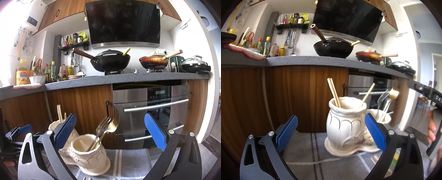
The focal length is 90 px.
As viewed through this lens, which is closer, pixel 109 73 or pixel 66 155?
pixel 66 155

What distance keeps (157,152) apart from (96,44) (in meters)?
1.316

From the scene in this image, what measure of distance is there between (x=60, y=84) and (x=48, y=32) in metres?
0.963

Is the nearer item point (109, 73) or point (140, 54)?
point (109, 73)

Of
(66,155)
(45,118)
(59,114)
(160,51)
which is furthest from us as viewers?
(160,51)

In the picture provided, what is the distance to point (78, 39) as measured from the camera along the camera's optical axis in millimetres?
861

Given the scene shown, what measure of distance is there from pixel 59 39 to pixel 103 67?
0.888 meters

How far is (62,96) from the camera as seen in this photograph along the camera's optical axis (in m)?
0.485

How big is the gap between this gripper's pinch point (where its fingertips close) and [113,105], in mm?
352

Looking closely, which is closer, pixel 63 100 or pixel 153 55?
pixel 63 100

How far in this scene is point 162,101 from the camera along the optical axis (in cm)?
46.0

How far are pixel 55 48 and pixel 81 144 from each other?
1.235m

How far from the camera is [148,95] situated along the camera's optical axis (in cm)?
46.1

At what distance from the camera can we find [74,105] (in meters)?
0.488

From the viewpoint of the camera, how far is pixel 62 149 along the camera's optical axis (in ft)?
0.542

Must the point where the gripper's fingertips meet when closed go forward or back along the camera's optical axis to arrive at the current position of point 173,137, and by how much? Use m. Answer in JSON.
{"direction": "back", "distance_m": 0.077}

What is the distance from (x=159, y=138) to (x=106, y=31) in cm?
104.5

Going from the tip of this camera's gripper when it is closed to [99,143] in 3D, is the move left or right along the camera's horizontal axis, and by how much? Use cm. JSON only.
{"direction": "left", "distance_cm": 2.5}

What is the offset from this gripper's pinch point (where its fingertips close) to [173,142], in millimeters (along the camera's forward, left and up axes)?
(-82, -54, -8)

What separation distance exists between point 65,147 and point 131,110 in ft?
1.173

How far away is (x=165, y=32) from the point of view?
88.8 centimetres

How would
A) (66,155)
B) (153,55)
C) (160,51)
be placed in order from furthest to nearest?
(160,51)
(153,55)
(66,155)

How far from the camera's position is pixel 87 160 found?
142 mm

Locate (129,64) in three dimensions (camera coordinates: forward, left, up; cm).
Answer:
(99.6, -24.2, 32.1)

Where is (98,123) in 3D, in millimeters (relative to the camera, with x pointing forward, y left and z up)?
(494, 67, -200)

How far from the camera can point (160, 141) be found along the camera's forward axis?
61 millimetres

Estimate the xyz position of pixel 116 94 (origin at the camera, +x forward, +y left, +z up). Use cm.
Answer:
(46.8, -4.0, -2.1)
